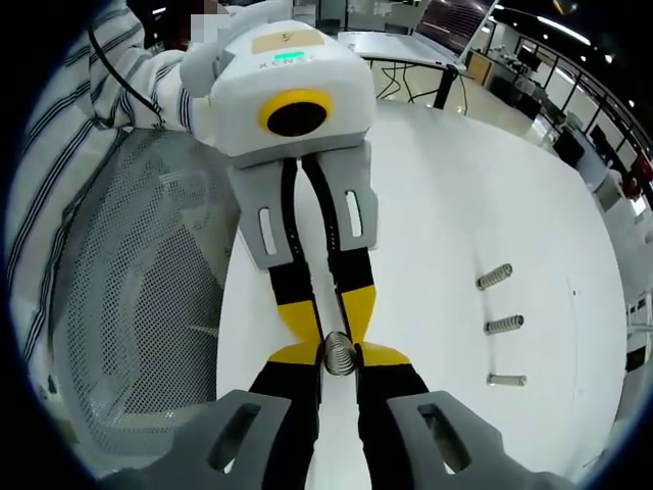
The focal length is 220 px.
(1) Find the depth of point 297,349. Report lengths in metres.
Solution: Close to 0.10 metres.
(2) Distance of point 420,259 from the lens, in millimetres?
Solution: Around 241 millimetres.
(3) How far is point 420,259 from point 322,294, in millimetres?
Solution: Straight line: 120 millimetres.
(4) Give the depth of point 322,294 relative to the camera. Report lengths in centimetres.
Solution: 22 centimetres.
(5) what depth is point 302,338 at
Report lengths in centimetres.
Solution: It's roughly 12 centimetres from the lens.
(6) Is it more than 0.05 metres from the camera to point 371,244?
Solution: Yes
